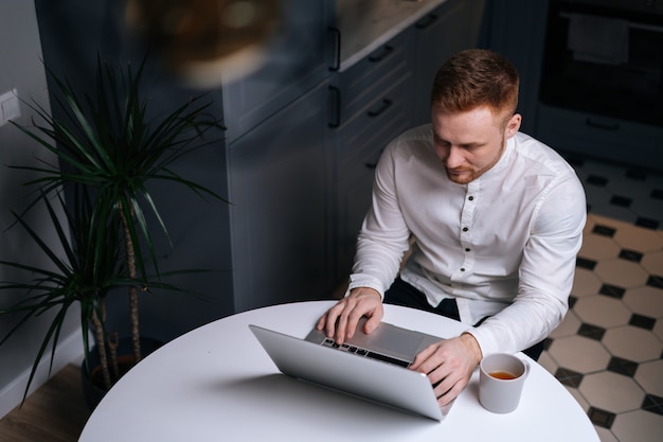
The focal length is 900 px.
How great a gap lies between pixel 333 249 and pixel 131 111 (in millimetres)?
1098

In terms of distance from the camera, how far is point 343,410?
5.84 ft

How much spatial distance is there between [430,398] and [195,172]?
1.32 meters

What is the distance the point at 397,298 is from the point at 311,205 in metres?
0.74

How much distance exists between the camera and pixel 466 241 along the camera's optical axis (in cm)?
235

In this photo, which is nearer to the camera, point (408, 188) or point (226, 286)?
point (408, 188)

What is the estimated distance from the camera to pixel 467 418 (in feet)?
5.76

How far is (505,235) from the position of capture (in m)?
2.30

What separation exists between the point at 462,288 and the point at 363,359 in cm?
92

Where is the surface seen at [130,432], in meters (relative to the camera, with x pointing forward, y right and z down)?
(1.73, -0.39, 0.41)

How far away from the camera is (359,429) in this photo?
68.2 inches

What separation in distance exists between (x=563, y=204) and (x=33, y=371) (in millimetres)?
1459

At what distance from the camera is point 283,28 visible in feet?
9.05

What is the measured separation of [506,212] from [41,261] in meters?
1.57

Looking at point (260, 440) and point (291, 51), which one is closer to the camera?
point (260, 440)

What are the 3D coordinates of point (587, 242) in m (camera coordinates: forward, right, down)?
(3.89, 1.10, 0.09)

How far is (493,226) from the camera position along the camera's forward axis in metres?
2.31

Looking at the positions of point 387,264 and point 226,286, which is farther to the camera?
point 226,286

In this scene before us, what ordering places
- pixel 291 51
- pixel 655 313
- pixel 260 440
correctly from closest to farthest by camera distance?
pixel 260 440 → pixel 291 51 → pixel 655 313

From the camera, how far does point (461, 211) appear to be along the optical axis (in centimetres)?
233

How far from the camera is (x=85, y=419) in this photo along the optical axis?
2.96m

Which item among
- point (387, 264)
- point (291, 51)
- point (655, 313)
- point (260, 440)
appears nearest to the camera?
point (260, 440)

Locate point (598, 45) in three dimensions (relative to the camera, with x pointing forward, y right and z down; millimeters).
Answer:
(4105, 1217, -800)
